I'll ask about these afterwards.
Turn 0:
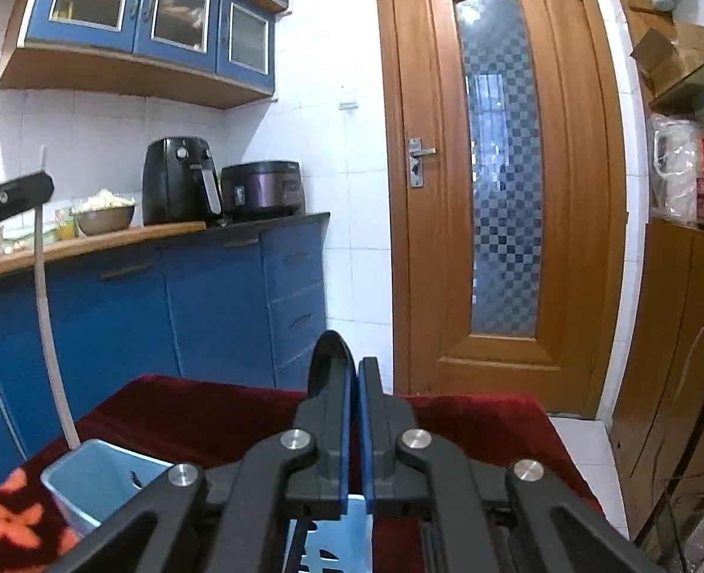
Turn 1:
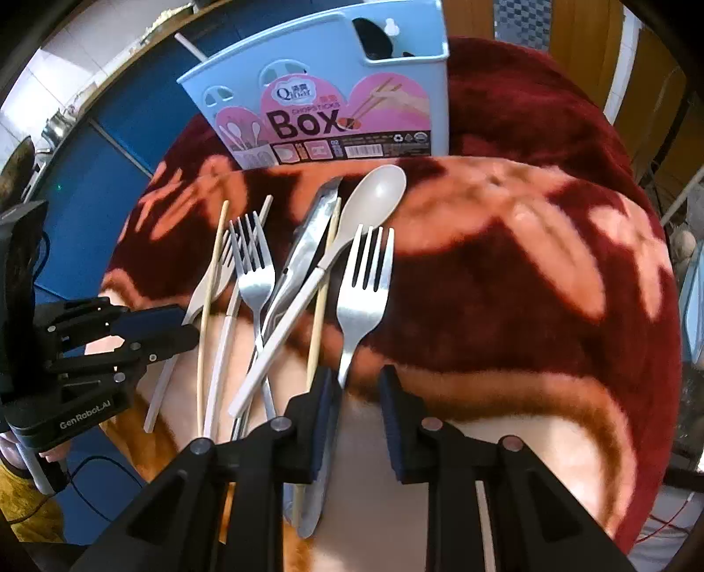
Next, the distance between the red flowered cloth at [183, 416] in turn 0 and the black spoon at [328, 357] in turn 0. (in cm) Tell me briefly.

They're about 36.5 centimetres apart.

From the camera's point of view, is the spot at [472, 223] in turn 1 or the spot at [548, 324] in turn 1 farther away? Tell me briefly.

The farther one is the spot at [472, 223] in turn 1.

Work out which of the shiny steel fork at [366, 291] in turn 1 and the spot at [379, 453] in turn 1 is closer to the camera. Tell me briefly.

The spot at [379, 453] in turn 1 is nearer the lens.

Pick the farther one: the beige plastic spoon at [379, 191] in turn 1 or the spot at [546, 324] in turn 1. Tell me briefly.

The beige plastic spoon at [379, 191] in turn 1 lies farther out.

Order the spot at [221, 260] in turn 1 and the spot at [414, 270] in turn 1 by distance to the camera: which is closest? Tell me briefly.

That's the spot at [414, 270] in turn 1.

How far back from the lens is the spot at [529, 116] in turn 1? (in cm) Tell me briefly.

Its depth is about 14.9 centimetres.

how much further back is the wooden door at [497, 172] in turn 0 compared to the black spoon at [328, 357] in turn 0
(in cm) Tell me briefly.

Around 102.5 centimetres deeper.

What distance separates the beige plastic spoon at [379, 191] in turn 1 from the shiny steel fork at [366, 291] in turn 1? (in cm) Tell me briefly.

It's about 6.1 centimetres.

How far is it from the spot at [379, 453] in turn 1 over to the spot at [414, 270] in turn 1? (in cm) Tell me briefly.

About 9.1 centimetres, straight-line.

